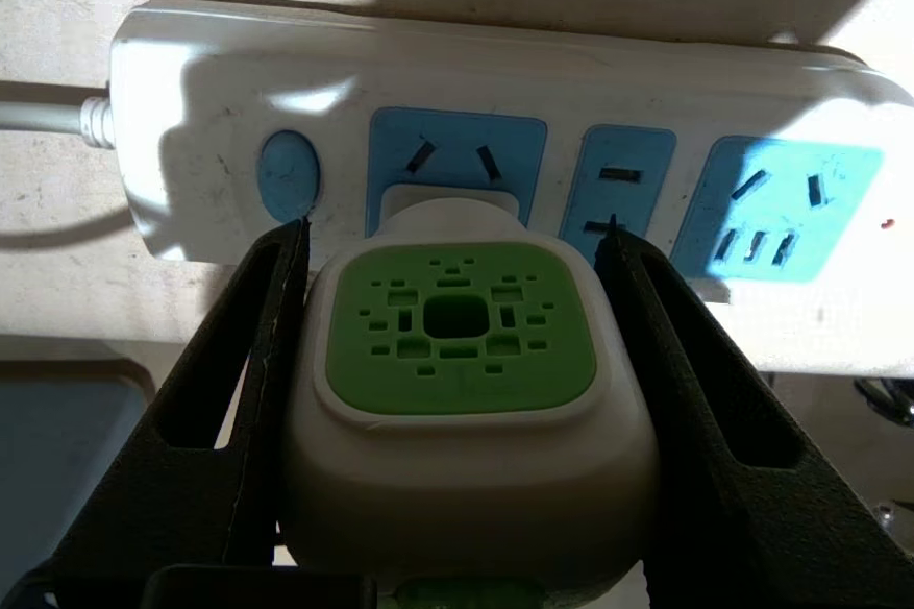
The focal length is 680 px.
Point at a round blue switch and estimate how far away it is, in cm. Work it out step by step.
Location: (286, 167)
Endpoints: (257, 176), (319, 176)
Size in the image = 319 - 257 = 62 px
Physical size ~ 1.3 cm
Depth = focal length * physical size / size in the image = 680 * 1.3 / 62 = 14.3 cm
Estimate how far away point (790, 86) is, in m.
0.131
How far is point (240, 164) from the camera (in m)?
0.140
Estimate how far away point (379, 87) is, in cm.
12.9
